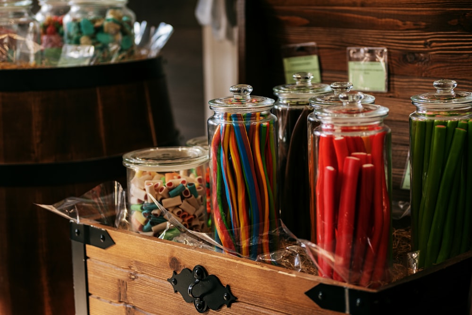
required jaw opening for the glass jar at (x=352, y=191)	0.10 meters
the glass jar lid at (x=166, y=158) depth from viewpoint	1.37 meters
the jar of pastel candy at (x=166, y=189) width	0.13 meters
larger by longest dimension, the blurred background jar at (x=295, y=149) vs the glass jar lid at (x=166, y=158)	The blurred background jar
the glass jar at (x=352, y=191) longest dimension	0.25 meters
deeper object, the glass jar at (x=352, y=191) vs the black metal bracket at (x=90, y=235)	The black metal bracket
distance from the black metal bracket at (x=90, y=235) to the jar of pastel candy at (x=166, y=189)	0.15 meters
